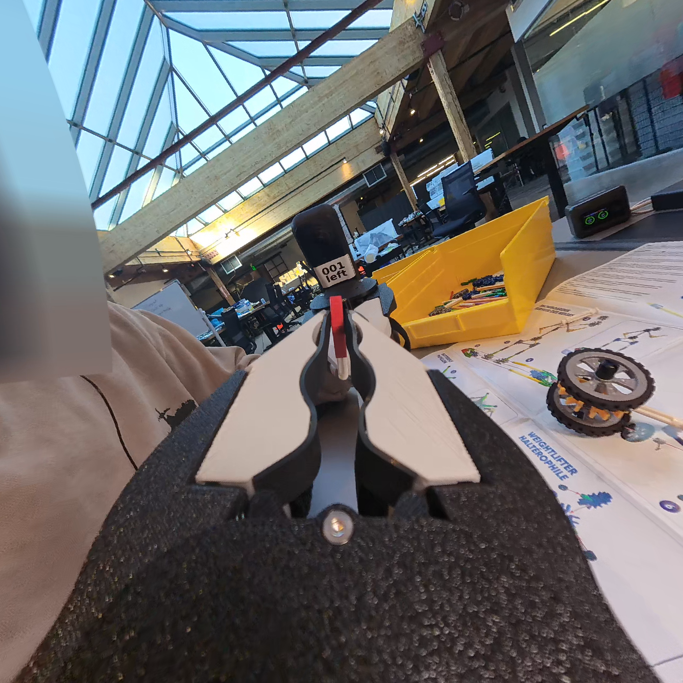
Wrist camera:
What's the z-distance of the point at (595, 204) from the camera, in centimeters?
approx. 49 cm
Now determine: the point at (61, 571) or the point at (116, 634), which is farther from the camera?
the point at (61, 571)
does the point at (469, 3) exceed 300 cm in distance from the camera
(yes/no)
yes
